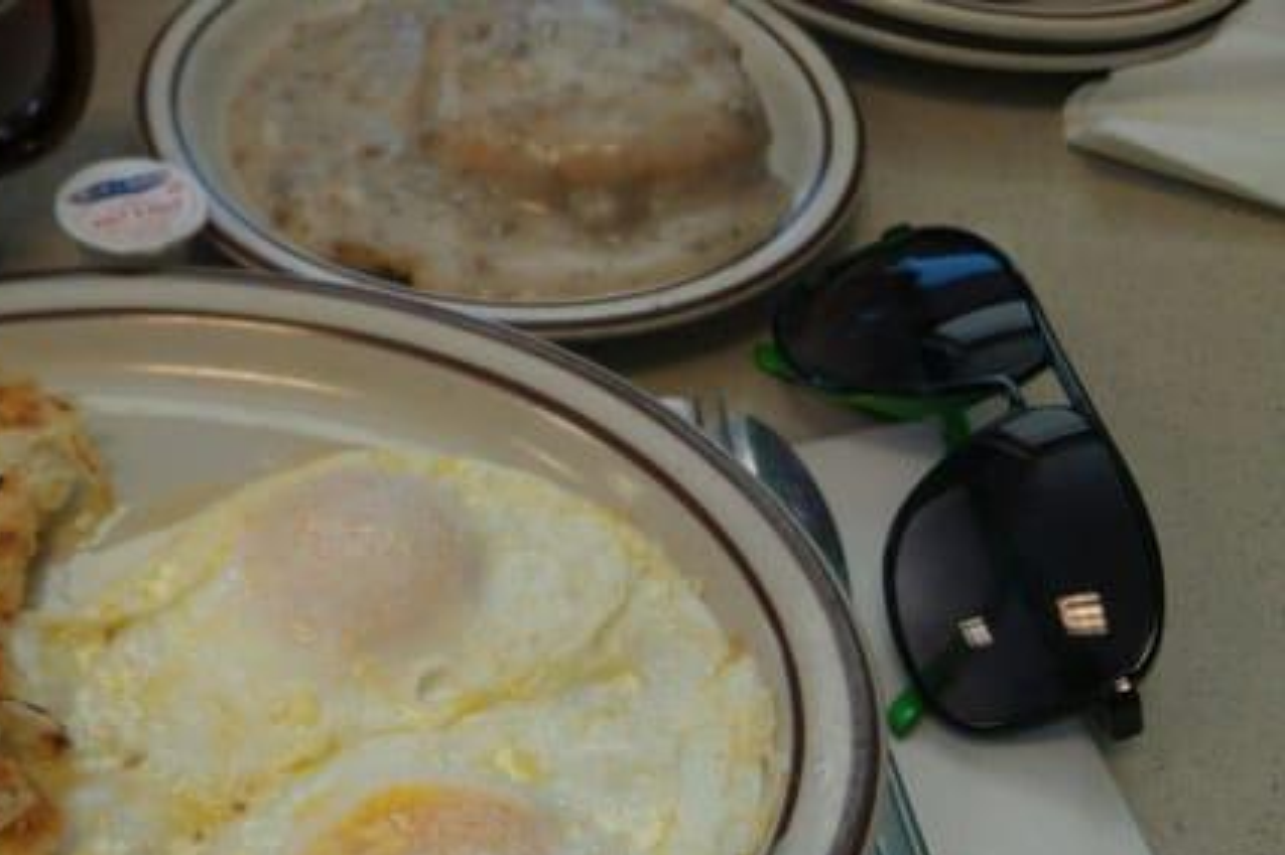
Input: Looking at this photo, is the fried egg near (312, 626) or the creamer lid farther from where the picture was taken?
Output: The creamer lid
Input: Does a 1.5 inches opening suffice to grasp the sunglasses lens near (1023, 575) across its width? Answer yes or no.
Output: No
